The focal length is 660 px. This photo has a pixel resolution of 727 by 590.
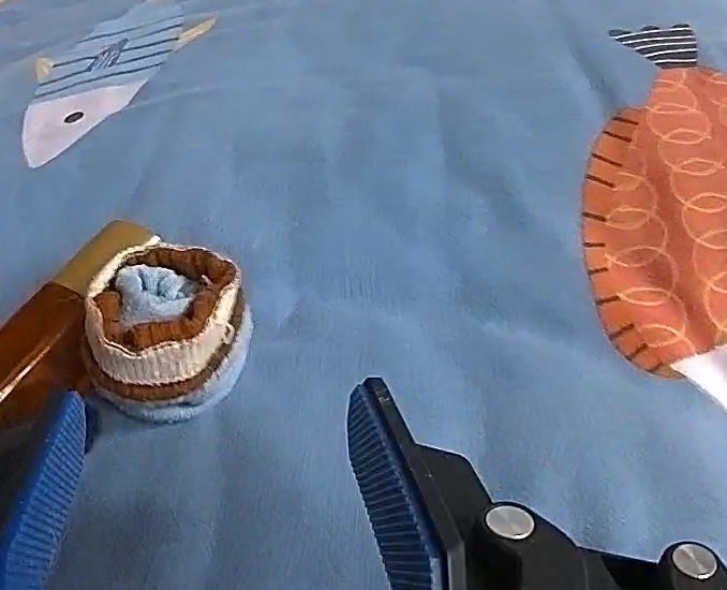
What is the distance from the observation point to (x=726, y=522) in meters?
0.14

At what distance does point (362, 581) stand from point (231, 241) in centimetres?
13.4

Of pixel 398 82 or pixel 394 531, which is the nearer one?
pixel 394 531

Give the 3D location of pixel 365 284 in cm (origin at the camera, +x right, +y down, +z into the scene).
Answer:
(0.1, -0.3, 21.7)

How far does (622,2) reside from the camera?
28.8cm

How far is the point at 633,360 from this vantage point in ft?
0.60

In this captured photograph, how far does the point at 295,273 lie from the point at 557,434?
0.342 feet

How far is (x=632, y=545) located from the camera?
0.14 m

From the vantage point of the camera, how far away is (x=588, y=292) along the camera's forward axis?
0.20m

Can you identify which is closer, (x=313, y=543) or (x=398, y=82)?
(x=313, y=543)

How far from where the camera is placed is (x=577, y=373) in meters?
0.18

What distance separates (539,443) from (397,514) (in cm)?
8.7

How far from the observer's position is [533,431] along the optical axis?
0.561ft

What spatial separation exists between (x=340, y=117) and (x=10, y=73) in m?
0.26

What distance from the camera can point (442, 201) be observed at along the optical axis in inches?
9.13

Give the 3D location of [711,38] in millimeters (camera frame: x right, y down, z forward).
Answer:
(166, -108, 255)

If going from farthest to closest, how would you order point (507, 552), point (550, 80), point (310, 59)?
1. point (310, 59)
2. point (550, 80)
3. point (507, 552)
